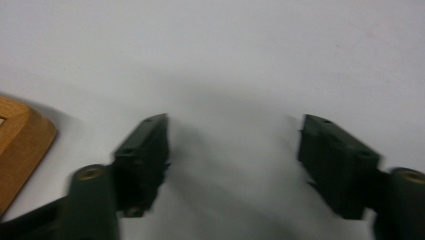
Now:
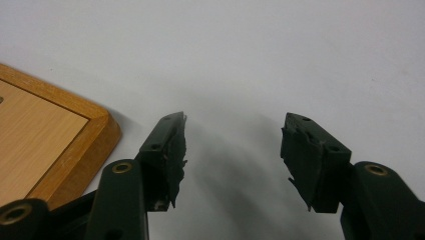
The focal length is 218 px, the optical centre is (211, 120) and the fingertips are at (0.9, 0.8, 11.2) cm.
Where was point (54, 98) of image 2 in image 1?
out of view
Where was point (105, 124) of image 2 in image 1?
[25, 123]
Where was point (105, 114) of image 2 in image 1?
[25, 111]
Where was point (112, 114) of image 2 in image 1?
[41, 111]
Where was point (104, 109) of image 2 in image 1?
[25, 106]
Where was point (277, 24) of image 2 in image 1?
out of view
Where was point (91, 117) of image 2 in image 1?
[7, 116]
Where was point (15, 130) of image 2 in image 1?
out of view
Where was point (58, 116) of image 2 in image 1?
out of view
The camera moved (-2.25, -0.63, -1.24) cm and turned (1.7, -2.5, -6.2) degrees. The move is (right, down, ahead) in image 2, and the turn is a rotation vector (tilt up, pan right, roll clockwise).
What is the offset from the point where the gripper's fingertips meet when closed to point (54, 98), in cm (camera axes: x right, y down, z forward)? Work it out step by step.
Same point in image 1: out of view, so can't triangulate
Depth ≈ 13.7 cm
Right of the camera = (x - centre x) · depth / focal length = (54 - 211) · 13.7 / 218 = -9.9 cm
Down from the camera = (y - centre y) · depth / focal length = (98 - 120) · 13.7 / 218 = -1.4 cm
Offset = (right, down, depth) - fingertips = (-9.9, -1.4, 13.7) - (0.9, 0.8, 11.2) = (-10.8, -2.2, 2.5) cm
Would closing now pinch that exact spot? no
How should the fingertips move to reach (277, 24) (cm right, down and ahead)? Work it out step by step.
Same point in image 1: out of view, so can't triangulate
Depth ≈ 18.3 cm
Right of the camera = (x - centre x) · depth / focal length = (277 - 211) · 18.3 / 218 = 5.5 cm
Down from the camera = (y - centre y) · depth / focal length = (24 - 120) · 18.3 / 218 = -8.1 cm
Offset = (right, down, depth) - fingertips = (5.5, -8.1, 18.3) - (0.9, 0.8, 11.2) = (4.6, -8.9, 7.1) cm
Would closing now pinch that exact spot? no
